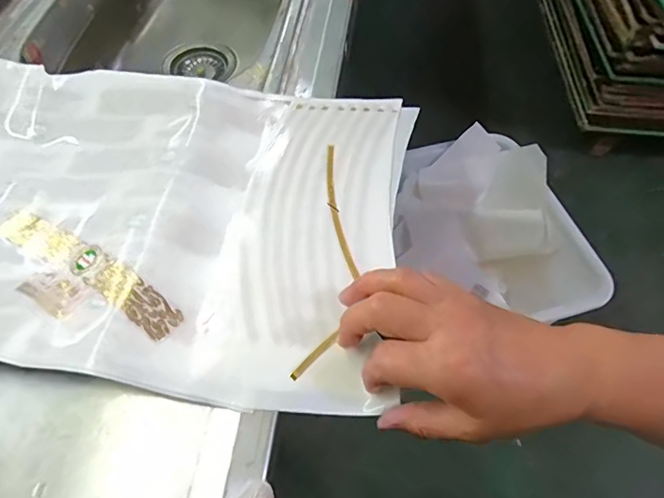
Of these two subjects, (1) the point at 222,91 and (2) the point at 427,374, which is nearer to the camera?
(2) the point at 427,374

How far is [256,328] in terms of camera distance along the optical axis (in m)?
0.31

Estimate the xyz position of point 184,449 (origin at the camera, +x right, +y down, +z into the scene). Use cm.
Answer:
(-9.1, 12.4, 28.2)

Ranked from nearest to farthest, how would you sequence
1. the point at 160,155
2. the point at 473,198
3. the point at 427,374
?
the point at 427,374
the point at 160,155
the point at 473,198

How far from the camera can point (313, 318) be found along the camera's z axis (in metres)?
0.31

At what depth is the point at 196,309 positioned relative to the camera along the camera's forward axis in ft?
1.04

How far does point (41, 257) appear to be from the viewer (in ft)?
1.14

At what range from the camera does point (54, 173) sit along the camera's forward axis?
0.40 metres

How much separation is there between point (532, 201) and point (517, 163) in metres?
0.09

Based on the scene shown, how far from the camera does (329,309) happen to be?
31.4 cm

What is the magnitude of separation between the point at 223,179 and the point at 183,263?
8.2 centimetres

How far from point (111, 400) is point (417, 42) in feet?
5.63

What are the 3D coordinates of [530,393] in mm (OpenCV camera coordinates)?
(105, 77, 240)

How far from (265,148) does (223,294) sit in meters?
0.14

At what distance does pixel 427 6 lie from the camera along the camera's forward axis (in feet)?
5.51

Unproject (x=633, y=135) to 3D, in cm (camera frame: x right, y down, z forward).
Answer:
(85.0, -32.1, 128.5)

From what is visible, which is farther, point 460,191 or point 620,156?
point 620,156

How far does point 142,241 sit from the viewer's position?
33.9 cm

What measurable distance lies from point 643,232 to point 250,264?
1227 mm

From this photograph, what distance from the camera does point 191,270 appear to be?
33.0cm

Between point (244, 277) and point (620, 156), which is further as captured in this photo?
point (620, 156)

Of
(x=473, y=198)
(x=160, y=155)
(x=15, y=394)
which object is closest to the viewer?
(x=15, y=394)

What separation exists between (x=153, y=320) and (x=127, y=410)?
59 mm
